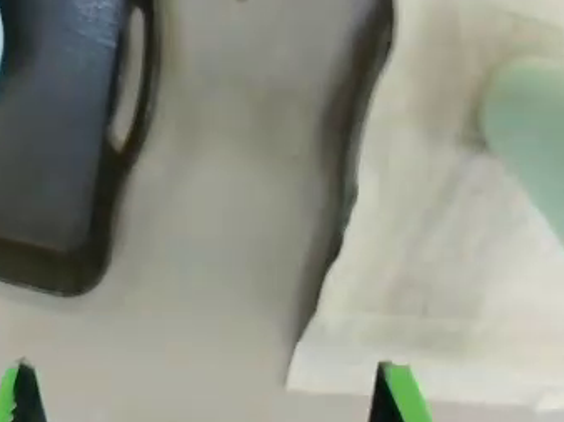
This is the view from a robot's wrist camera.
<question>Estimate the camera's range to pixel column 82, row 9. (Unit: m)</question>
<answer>0.319 m</answer>
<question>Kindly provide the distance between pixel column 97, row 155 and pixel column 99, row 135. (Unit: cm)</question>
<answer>1.3 cm</answer>
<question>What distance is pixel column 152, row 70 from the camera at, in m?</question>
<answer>0.304 m</answer>
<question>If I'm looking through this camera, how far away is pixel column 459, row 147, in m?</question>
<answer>0.351 m</answer>
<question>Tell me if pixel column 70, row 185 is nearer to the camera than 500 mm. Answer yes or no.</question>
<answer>yes</answer>
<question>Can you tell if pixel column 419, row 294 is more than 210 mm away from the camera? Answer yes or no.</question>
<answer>yes</answer>
